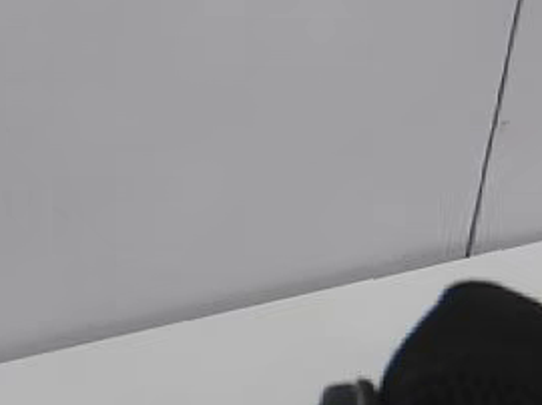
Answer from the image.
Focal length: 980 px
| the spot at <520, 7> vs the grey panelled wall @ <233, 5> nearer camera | The grey panelled wall @ <233, 5> |
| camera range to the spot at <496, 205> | 64.8 cm |
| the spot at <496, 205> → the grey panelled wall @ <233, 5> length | 24.7 cm |
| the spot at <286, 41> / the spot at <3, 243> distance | 17.6 cm |
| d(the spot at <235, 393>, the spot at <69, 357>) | 9.2 cm |
